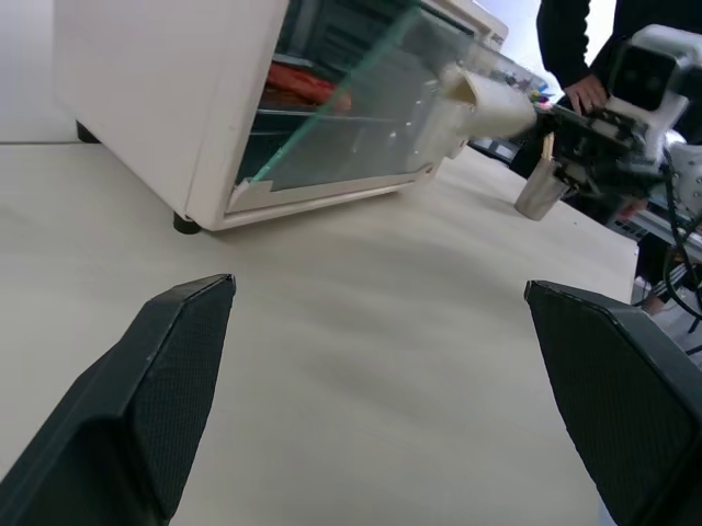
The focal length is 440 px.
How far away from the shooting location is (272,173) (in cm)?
27.7

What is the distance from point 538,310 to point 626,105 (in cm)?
30.8

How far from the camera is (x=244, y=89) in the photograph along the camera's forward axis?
22.1 centimetres

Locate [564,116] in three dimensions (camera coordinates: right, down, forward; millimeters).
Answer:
(177, -123, 354)

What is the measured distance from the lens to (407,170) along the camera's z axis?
44.7 centimetres

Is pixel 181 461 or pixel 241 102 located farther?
pixel 241 102

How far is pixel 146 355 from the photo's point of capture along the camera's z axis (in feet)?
0.208

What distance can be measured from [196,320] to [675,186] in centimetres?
40.1

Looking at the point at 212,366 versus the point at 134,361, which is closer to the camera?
the point at 134,361

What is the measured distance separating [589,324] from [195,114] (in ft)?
0.763

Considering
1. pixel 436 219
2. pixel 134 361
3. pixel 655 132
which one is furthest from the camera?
pixel 436 219

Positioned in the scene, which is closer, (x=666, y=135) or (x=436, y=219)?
(x=666, y=135)

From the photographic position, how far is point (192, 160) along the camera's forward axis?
0.257 m

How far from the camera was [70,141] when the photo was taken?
1.020 feet

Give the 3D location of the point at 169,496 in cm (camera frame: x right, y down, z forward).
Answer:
(-2.9, 3.7, 6.8)

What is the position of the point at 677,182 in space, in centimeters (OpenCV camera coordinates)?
(26.3, -6.6, 34.3)

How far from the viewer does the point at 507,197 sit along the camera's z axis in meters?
0.646

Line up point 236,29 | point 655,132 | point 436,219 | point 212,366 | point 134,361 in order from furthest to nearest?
point 436,219, point 655,132, point 236,29, point 212,366, point 134,361

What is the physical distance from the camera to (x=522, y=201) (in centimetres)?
59.4

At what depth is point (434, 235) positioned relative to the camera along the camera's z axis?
16.90 inches

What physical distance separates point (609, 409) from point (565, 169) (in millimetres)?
346
